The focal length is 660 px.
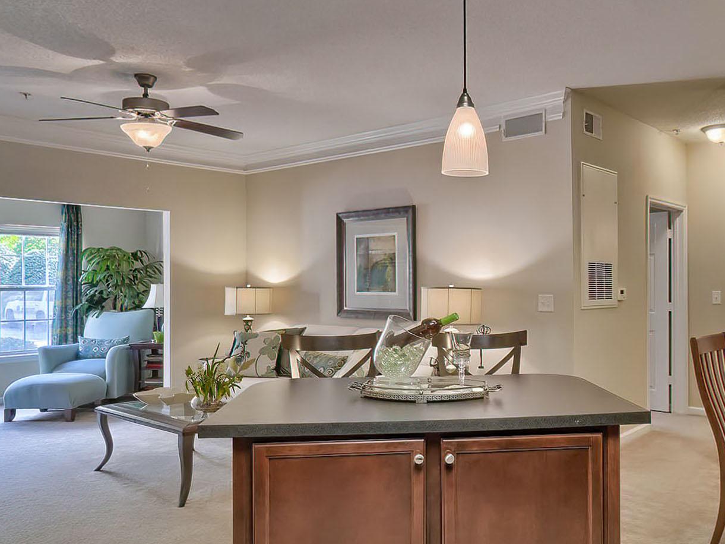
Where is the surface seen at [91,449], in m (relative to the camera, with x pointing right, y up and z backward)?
(-2.01, -1.36, -5.40)

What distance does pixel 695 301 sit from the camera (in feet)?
19.2

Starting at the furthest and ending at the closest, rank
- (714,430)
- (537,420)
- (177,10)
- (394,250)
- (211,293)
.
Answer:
(211,293) → (394,250) → (177,10) → (714,430) → (537,420)

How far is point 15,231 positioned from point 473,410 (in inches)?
287

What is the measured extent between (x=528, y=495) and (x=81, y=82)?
4157mm

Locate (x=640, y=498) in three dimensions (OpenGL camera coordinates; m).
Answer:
(1.60, -1.31, -3.56)

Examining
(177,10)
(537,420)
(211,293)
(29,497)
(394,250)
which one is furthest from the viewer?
(211,293)

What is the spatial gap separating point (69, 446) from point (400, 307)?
2768 millimetres

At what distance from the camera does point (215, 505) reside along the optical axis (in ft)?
12.7

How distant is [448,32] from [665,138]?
3056 mm

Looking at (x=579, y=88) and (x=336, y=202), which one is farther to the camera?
(x=336, y=202)

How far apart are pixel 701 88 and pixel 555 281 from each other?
5.46 feet

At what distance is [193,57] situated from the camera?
4.18 meters

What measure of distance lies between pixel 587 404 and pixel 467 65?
2.52 metres

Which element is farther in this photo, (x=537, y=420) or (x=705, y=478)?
(x=705, y=478)

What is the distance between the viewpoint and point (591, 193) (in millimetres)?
4605

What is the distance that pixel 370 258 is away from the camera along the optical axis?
5976 mm

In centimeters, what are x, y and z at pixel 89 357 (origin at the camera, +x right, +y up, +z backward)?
(-273, -89, -732)

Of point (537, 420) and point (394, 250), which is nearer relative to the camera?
point (537, 420)

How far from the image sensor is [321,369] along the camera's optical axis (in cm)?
557

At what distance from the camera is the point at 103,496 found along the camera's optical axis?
163 inches

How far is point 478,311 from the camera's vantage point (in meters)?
4.81

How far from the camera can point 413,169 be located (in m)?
5.62
